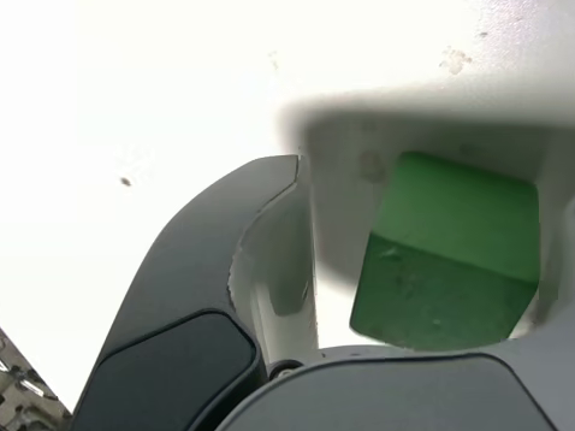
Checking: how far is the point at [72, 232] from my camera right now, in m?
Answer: 0.241
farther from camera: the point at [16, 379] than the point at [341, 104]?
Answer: yes
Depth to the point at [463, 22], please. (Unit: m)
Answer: 0.111
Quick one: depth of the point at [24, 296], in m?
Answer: 0.314
